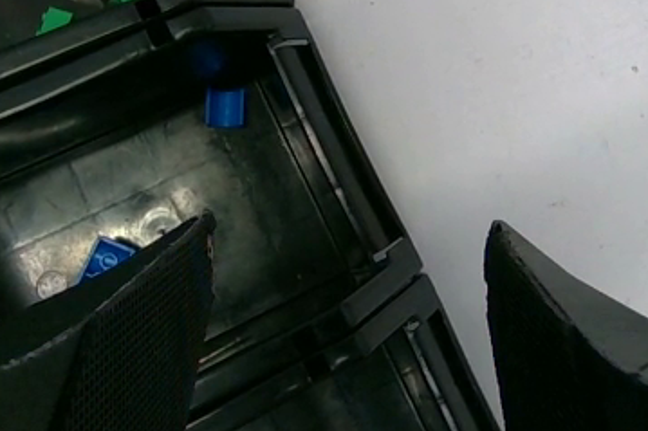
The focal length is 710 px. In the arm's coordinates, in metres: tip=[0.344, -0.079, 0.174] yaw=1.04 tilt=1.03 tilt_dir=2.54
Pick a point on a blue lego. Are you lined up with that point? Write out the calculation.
Blue lego: at (222, 101)
Where the gripper would land, going straight down: (321, 240)
Error right in the image ≈ -0.044 m
Error up in the image ≈ 0.059 m
Image right, in the arm's axes = (cos(yaw), sin(yaw)) = (cos(1.04), sin(1.04)) = (0.506, 0.862)
Image up, in the arm's axes = (-sin(yaw), cos(yaw)) = (-0.862, 0.506)
Move = error right · image right + error up · image up = -0.044 · (0.506, 0.862) + 0.059 · (-0.862, 0.506) = (-0.073, -0.008) m
Target = tip + move = (0.344, -0.079) + (-0.073, -0.008) = (0.271, -0.087) m
Distance to move = √((-0.073)² + (-0.008)²) = 0.073 m
Lined up (within 0.02 m)? 0.073 ≥ 0.02, so no
